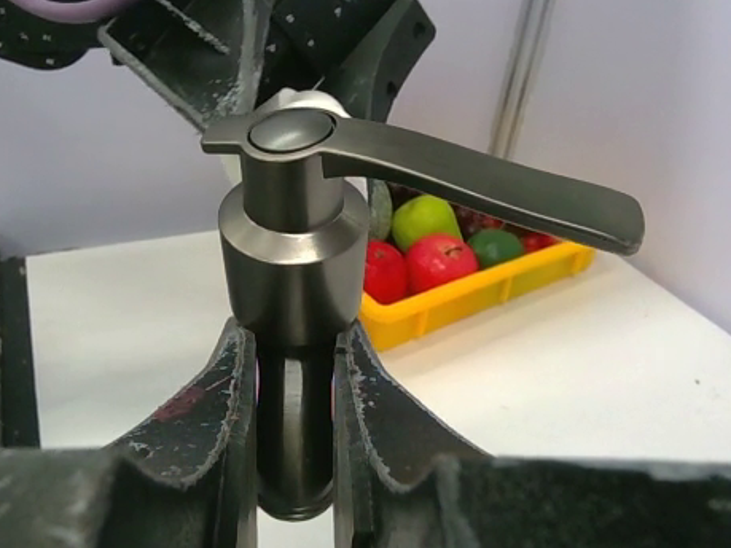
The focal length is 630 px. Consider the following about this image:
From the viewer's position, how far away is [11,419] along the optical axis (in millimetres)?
486

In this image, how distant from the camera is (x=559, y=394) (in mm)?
601

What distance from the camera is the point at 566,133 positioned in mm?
883

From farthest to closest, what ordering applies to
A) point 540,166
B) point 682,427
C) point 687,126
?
point 540,166
point 687,126
point 682,427

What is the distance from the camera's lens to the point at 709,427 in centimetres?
59.2

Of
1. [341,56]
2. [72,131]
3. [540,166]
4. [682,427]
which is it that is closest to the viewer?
[341,56]

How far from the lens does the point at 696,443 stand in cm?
57.2

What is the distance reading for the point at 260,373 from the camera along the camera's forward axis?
0.106 m

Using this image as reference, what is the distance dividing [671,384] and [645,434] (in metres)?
0.086

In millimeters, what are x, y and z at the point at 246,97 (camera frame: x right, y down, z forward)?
(-34, -50, 173)

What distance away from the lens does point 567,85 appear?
864 millimetres

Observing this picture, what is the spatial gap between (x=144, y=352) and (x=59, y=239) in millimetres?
276

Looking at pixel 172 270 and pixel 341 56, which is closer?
pixel 341 56

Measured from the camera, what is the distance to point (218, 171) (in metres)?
0.796

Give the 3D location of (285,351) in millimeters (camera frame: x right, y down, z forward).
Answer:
(-16, 15, 122)

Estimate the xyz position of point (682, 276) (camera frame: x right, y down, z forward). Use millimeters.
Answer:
(377, 2, 769)

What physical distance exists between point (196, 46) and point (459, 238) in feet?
1.750

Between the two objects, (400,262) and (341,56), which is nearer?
(341,56)

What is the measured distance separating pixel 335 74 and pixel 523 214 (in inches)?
6.97

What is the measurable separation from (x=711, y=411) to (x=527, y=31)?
554 mm

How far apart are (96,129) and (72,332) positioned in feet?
0.829

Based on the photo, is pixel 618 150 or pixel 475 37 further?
pixel 475 37

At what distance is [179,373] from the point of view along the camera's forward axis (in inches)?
21.81
